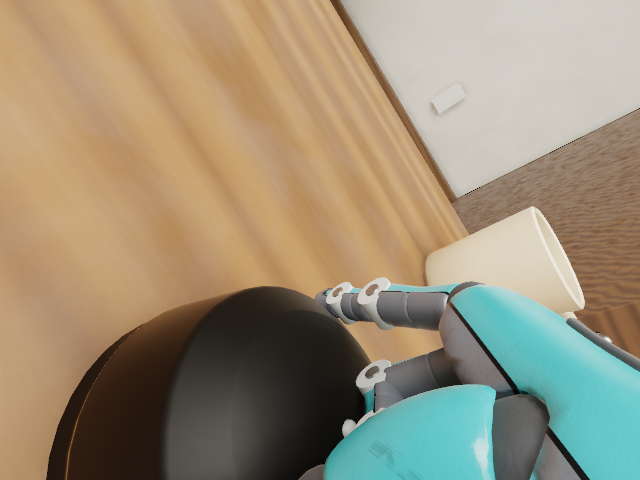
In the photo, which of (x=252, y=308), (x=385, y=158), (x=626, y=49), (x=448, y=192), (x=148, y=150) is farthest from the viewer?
(x=448, y=192)

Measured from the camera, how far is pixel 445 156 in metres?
3.284

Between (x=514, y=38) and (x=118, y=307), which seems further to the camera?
(x=514, y=38)

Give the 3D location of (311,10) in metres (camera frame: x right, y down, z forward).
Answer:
(-0.008, -0.204, 0.366)

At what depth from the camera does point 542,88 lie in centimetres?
284.9

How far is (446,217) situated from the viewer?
1.370 ft

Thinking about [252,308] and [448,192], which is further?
[448,192]

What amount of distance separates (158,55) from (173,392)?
16.1 centimetres

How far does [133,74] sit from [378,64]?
3.360m

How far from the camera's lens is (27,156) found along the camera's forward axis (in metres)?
0.124

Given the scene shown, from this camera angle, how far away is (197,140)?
0.184 m

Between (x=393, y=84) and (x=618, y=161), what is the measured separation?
1.699 metres

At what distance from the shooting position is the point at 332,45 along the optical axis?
1.215 feet

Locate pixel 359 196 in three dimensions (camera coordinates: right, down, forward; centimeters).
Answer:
(2.7, -3.0, 28.5)

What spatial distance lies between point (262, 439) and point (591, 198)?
2.178m

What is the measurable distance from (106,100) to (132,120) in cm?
1.1

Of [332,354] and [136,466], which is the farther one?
[332,354]

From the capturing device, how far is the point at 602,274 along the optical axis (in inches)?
51.36

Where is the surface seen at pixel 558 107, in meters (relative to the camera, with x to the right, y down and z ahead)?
(1.650, -0.917, 2.854)

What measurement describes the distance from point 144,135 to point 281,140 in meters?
0.091

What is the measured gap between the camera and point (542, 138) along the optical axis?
2964 millimetres

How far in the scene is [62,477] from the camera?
9.5 centimetres

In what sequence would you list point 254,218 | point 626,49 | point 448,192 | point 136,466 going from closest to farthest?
point 136,466
point 254,218
point 626,49
point 448,192
